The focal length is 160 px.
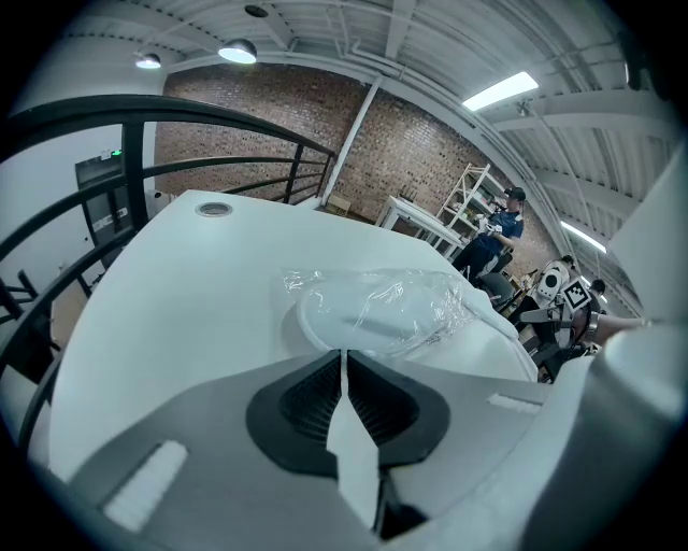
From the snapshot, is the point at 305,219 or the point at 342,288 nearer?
the point at 342,288

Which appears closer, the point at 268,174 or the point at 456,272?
the point at 456,272

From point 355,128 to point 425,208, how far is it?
1910mm

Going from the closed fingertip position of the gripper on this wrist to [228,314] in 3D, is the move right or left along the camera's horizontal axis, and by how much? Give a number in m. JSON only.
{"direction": "left", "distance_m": 0.114}

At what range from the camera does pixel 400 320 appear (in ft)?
0.687

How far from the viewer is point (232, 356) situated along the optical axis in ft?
0.353

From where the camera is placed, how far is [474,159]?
2167 mm

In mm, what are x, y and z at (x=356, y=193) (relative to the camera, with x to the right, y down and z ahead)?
(256, -1488, 2862)

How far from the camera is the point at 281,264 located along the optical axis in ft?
0.686

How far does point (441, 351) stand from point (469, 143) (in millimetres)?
3755

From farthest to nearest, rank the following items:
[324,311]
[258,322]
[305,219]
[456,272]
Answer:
1. [456,272]
2. [305,219]
3. [324,311]
4. [258,322]

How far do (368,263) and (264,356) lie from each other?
230 mm

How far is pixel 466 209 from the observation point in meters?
2.322

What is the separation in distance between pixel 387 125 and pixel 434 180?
1.283 m

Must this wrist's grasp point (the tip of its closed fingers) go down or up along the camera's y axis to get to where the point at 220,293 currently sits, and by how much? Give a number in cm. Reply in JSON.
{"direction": "up", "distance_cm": 3.2}

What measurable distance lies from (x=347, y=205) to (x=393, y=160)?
115.5 cm

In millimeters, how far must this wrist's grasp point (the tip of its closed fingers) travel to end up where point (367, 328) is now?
73

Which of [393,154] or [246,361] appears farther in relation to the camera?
[393,154]

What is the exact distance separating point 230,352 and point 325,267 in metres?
0.164

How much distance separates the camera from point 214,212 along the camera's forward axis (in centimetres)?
23.0

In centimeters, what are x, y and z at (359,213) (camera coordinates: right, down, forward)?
(33.2, -116.1, 308.2)

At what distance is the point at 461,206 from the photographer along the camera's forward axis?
218.0 cm

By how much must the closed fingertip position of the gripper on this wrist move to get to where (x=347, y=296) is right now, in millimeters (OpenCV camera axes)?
(-2, -23, 96)

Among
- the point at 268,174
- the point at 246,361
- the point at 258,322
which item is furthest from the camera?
the point at 268,174

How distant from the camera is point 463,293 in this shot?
375mm

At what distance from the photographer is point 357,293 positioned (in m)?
0.216

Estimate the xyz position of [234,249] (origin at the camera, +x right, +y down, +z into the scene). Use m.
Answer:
(-0.144, -0.032, 0.194)
